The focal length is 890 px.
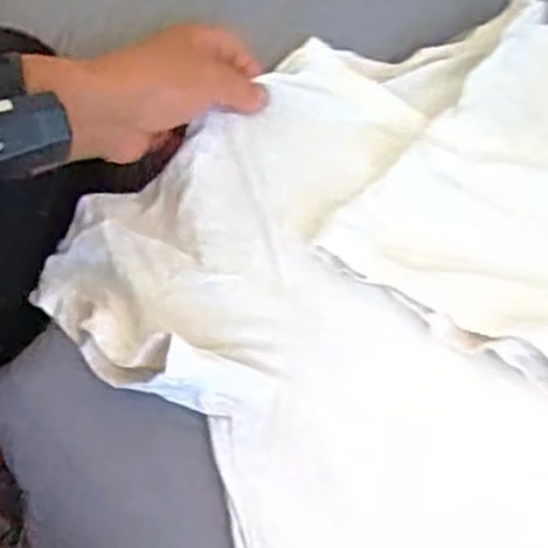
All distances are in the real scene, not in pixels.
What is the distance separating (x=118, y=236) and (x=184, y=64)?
0.102 metres

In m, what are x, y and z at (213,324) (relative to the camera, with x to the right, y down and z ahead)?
(-0.030, 0.024, 0.428)

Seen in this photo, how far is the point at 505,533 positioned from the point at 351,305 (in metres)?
0.120

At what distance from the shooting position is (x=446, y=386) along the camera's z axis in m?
0.432

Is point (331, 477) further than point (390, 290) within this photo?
No

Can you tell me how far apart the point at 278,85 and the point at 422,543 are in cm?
26.5

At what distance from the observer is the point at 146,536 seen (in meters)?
0.393

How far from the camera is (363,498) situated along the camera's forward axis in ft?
1.313

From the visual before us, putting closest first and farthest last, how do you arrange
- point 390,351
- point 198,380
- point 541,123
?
1. point 198,380
2. point 390,351
3. point 541,123

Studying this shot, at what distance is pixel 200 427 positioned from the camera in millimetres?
406

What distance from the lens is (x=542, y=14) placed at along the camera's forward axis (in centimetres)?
57.8

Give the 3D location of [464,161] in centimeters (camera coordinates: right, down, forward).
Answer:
(10.2, -6.1, 50.3)

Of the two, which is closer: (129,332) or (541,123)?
(129,332)

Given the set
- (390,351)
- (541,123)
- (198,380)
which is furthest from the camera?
(541,123)

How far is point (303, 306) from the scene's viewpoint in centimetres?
44.1

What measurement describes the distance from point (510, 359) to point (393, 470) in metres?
0.081

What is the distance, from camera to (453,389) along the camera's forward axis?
431 mm

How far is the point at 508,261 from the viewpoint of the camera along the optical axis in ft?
1.520

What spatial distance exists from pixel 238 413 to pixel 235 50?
22.1cm

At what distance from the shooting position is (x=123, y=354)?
1.365 feet

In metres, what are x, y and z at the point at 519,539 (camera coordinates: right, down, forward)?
(0.103, 0.113, 0.404)

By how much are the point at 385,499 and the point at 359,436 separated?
29mm

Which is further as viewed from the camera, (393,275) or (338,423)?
(393,275)
